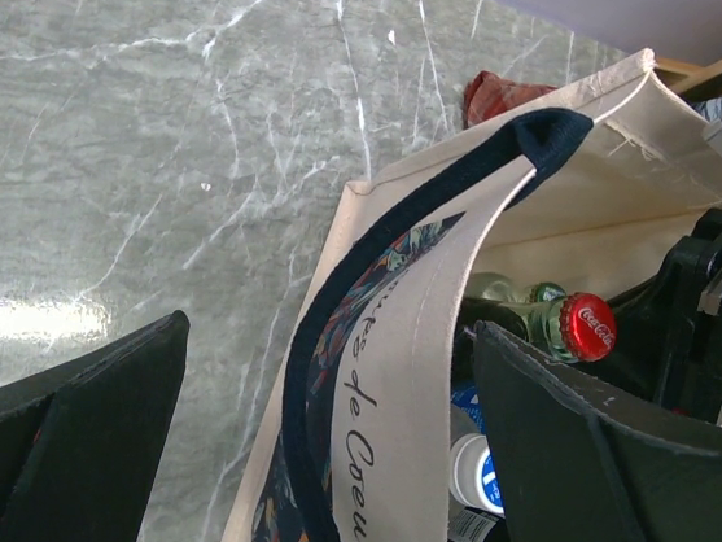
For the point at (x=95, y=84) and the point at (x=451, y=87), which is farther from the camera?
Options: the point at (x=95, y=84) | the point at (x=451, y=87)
the point at (x=451, y=87)
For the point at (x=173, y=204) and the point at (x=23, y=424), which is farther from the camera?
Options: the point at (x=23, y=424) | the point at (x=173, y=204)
the point at (x=173, y=204)
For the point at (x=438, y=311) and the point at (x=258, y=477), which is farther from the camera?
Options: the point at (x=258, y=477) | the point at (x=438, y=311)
the point at (x=258, y=477)
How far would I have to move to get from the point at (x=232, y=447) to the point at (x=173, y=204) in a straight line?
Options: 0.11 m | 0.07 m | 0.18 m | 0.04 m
0.18 m
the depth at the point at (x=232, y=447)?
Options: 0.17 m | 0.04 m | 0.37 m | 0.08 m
0.37 m
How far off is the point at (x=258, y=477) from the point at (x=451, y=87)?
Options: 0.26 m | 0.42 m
0.42 m
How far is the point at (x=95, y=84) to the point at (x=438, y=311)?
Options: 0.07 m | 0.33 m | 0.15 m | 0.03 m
0.33 m
